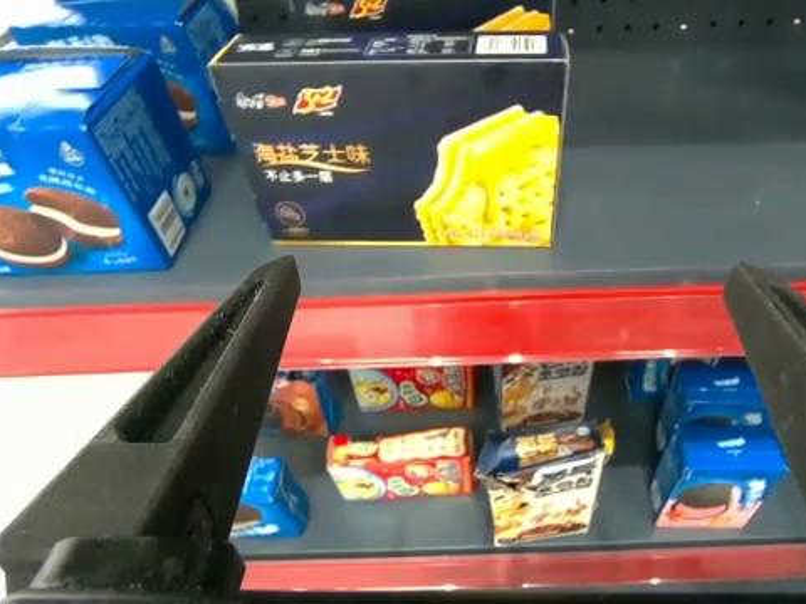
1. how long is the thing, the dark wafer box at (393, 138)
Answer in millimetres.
146 millimetres.
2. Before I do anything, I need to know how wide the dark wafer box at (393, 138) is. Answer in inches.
4 inches.
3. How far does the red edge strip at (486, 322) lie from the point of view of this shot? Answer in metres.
0.27 metres.
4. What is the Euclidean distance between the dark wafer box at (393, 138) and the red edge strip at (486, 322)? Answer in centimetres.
10 centimetres.
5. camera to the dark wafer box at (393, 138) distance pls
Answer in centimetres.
24 centimetres.
